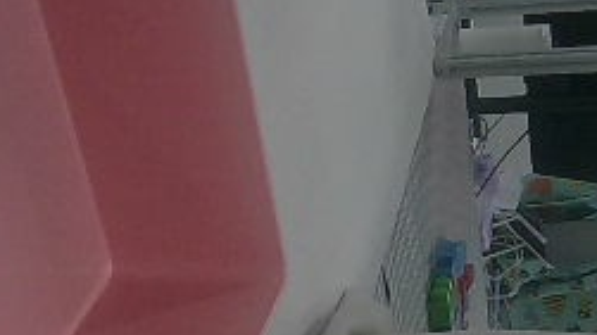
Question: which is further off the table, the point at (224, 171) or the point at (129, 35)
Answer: the point at (224, 171)

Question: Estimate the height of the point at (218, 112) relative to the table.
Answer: 8.3 cm

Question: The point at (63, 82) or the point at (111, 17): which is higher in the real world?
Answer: the point at (111, 17)

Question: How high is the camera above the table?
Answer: 28.1 cm

